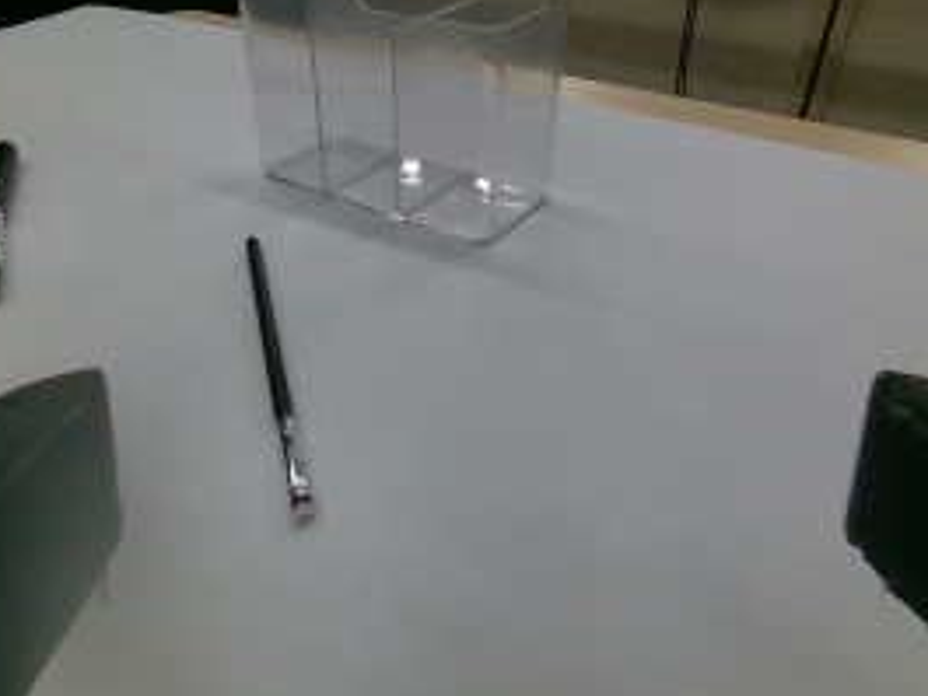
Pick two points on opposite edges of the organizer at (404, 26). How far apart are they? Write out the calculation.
Real size ≈ 13.2 cm
Edges: (249, 68), (555, 99)
Apparent size = √((555 - 249)² + (99 - 68)²) = 308 px
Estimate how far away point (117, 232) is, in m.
0.32
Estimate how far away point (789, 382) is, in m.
0.24
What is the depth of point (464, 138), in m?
0.28
